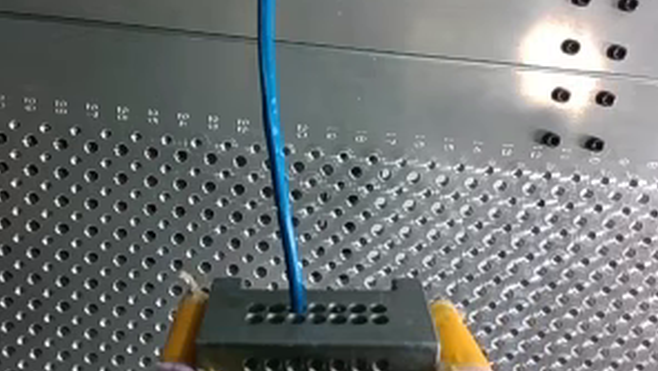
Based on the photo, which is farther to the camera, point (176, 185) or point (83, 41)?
point (176, 185)

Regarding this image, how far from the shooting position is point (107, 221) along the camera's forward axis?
464 mm

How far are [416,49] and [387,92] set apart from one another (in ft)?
0.105

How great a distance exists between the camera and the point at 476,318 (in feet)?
1.616

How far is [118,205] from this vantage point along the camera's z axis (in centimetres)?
46.2

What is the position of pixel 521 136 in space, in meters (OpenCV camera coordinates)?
(0.129, -0.033, 0.457)

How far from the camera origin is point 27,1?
0.423 m

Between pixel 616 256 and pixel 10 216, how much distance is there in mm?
428

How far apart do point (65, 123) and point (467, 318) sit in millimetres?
314

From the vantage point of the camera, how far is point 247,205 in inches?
18.31

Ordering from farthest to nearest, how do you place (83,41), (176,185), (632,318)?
(632,318)
(176,185)
(83,41)

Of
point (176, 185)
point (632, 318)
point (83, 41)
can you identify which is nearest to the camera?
point (83, 41)

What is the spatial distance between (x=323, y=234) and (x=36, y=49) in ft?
0.733

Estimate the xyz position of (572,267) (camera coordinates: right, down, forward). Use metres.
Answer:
(0.174, 0.059, 0.483)

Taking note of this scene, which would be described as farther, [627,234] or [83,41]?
[627,234]

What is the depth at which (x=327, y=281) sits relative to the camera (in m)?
0.480

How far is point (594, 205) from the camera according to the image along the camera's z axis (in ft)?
1.548

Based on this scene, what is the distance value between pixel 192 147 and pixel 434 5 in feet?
0.599

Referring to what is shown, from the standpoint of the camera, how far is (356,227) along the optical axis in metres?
0.470

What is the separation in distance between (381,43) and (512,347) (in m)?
0.244

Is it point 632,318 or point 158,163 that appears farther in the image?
point 632,318

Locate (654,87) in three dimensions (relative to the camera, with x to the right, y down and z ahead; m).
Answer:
(0.213, -0.064, 0.452)

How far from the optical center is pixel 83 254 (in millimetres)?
467
